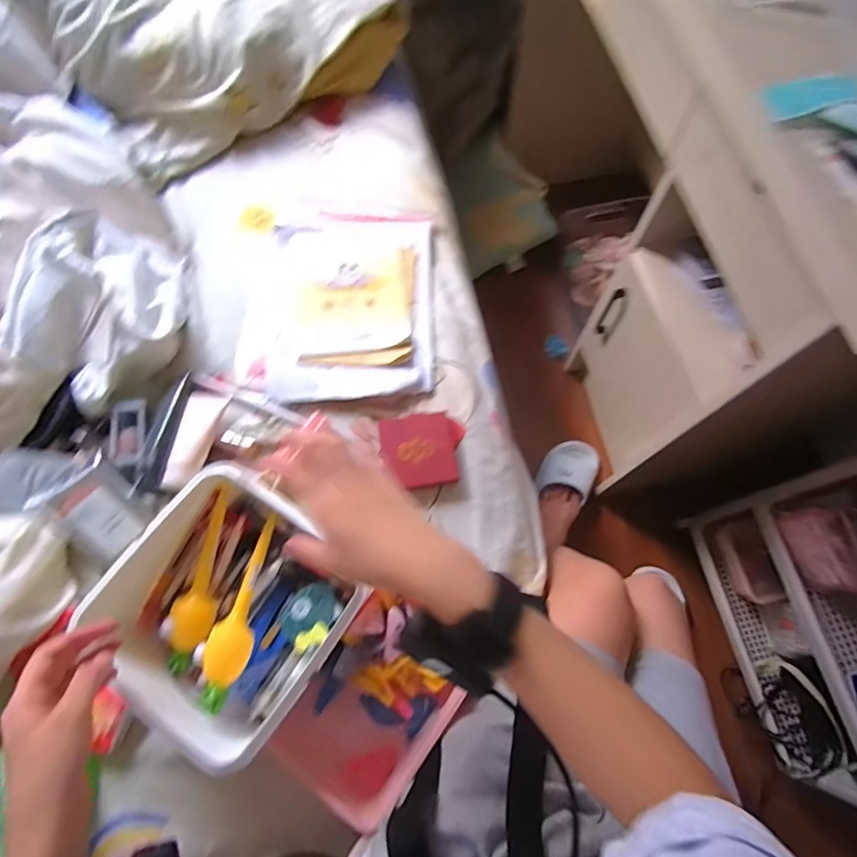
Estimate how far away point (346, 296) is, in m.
0.638
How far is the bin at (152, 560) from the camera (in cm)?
47.8
